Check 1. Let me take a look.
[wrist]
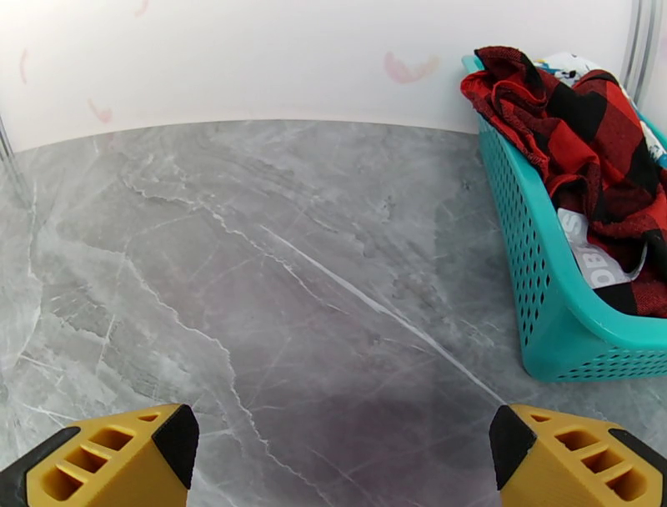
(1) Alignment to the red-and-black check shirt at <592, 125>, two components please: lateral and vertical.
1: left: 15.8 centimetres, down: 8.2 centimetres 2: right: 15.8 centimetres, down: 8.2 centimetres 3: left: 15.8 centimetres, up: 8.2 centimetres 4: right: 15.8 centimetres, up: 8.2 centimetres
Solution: 4
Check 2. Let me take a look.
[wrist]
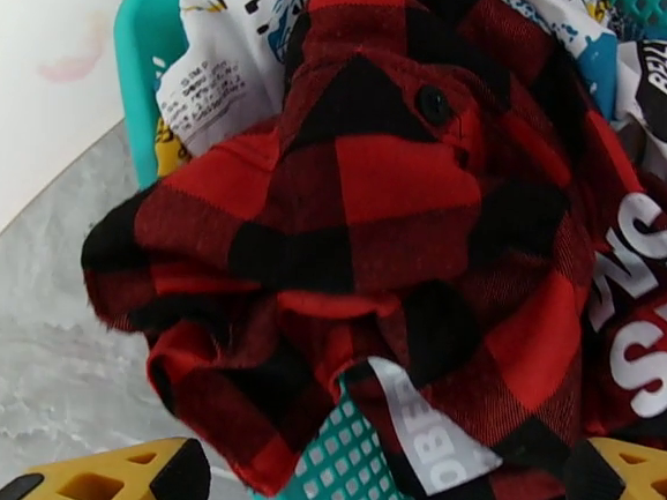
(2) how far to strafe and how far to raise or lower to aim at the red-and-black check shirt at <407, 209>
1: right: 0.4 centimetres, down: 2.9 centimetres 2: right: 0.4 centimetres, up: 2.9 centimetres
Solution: 2
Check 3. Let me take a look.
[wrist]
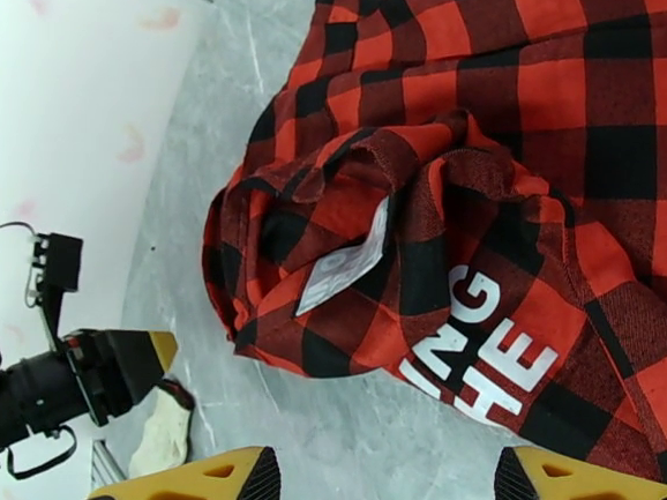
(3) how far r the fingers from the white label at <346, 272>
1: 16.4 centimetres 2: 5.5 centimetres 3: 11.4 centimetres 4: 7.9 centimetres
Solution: 1
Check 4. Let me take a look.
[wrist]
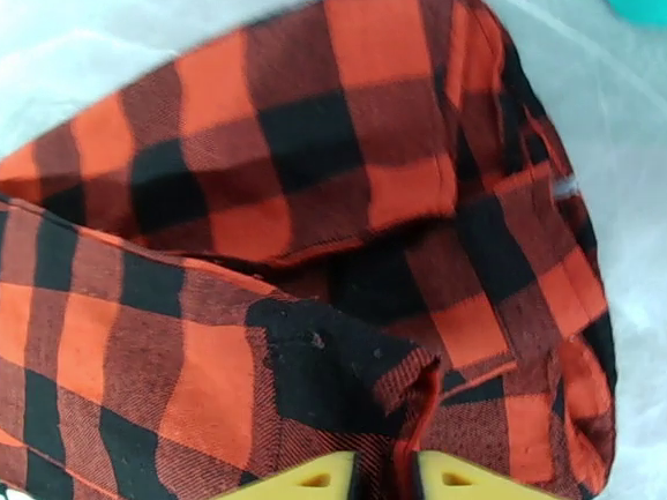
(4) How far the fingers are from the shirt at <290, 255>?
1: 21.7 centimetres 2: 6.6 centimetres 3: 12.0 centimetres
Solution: 3
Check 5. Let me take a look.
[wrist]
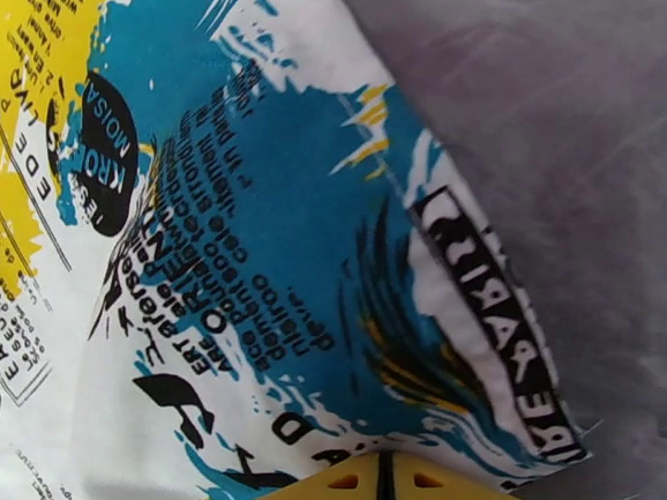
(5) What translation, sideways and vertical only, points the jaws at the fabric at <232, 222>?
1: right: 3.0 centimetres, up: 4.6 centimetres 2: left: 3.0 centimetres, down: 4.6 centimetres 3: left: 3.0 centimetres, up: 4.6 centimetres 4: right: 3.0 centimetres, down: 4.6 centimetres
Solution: 3
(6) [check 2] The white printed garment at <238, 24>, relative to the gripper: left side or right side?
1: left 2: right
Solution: 1
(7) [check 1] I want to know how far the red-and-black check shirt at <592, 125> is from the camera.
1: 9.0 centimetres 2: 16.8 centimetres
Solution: 2
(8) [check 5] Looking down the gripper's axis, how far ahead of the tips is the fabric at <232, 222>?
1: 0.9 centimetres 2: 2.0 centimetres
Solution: 2
